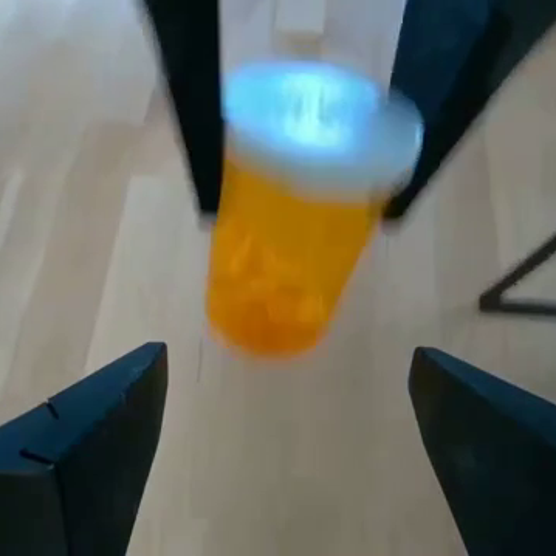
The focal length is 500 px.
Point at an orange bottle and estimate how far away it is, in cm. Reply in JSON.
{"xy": [322, 137], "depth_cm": 10.2}
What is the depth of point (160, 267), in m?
0.37
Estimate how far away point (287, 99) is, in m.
0.11
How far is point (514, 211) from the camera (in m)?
0.39
